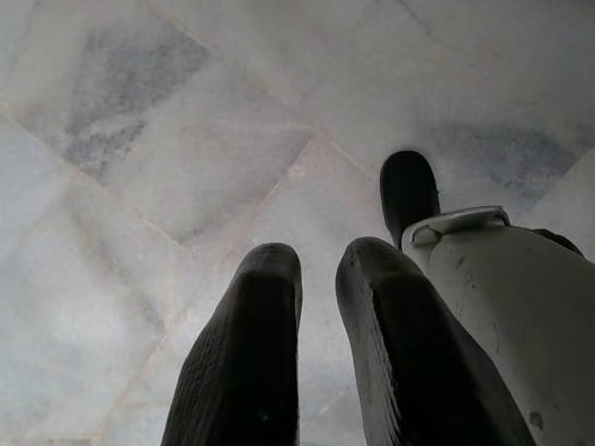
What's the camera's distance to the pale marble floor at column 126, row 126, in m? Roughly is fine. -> 0.67
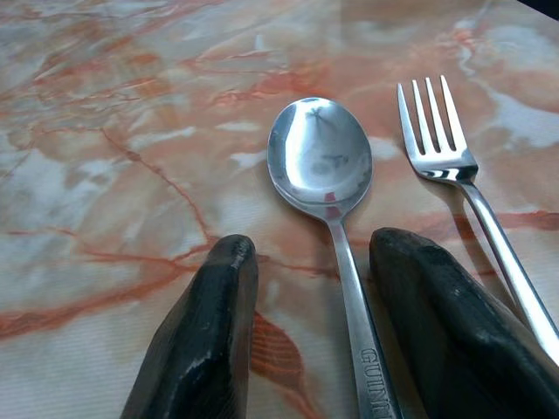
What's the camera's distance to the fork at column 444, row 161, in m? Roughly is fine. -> 0.13
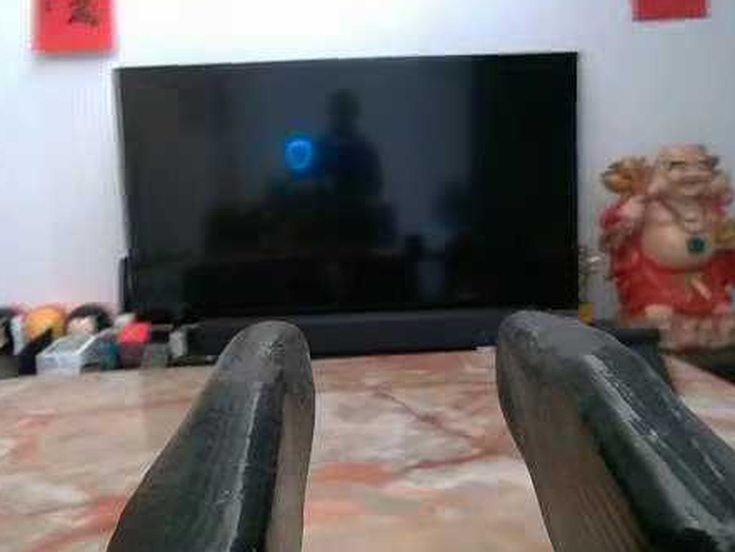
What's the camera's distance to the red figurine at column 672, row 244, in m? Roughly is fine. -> 1.41
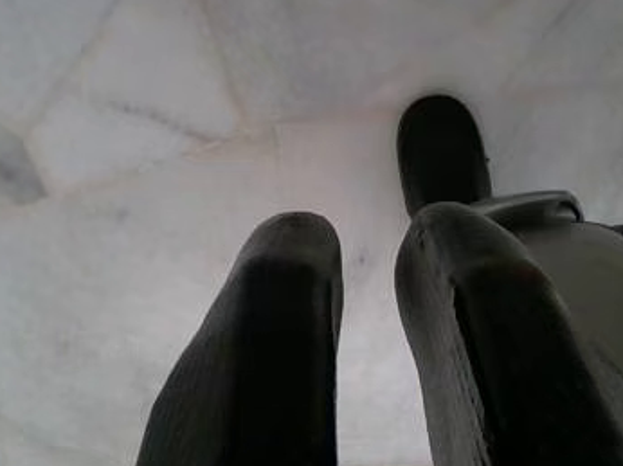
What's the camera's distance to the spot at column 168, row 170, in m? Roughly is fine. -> 0.67
